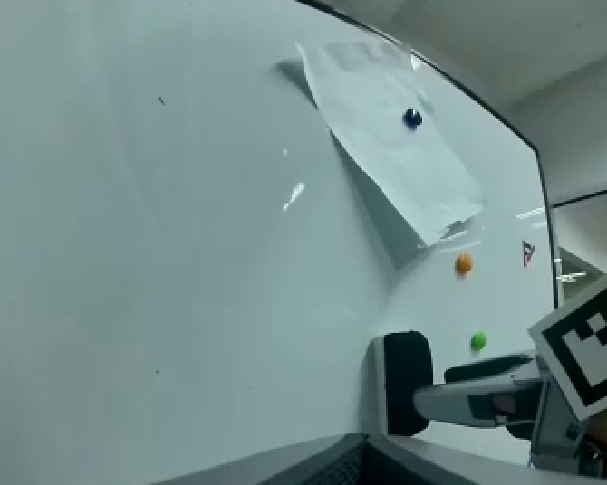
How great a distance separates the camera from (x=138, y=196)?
236 millimetres

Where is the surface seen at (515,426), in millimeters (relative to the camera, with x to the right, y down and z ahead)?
(154, 133, 133)

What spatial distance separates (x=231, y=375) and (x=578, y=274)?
392.2 cm

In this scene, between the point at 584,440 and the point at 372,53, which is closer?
the point at 584,440

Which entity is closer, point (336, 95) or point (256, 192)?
point (256, 192)

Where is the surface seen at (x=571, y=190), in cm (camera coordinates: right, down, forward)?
(227.3, -59.3, 172.9)

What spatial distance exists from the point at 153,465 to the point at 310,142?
349 mm

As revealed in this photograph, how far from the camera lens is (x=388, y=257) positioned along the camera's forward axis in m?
0.309

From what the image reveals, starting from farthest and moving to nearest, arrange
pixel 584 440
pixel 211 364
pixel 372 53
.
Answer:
pixel 372 53, pixel 211 364, pixel 584 440

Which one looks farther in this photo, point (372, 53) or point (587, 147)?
point (587, 147)

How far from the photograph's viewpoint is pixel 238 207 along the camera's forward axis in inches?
10.38

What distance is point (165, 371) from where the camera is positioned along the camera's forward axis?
0.673ft

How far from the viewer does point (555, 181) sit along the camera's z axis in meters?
1.879

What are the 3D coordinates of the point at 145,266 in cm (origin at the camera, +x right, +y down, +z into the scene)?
(-13.2, 1.6, 22.4)

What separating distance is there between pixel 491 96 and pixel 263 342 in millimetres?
3092

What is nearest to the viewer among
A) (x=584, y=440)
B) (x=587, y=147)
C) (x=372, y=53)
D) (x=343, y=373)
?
(x=584, y=440)

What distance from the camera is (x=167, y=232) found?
0.777 feet

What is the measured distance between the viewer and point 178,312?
0.222m

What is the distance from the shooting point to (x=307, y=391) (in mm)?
237

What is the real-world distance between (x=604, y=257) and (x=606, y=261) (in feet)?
0.182

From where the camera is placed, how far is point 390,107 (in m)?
0.372

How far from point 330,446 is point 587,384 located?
144 mm

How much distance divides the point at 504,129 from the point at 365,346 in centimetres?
59.8
